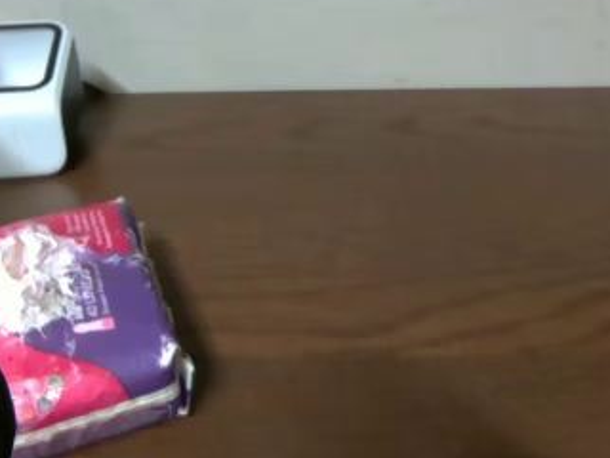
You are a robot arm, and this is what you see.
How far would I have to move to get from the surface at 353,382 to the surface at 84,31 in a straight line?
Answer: 44.0 centimeters
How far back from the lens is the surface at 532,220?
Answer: 41.7 centimeters
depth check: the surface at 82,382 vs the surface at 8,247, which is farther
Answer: the surface at 8,247
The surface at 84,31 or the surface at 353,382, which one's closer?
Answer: the surface at 353,382
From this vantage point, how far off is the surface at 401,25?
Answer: 57.1 centimeters
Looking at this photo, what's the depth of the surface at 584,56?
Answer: 58.8 centimeters
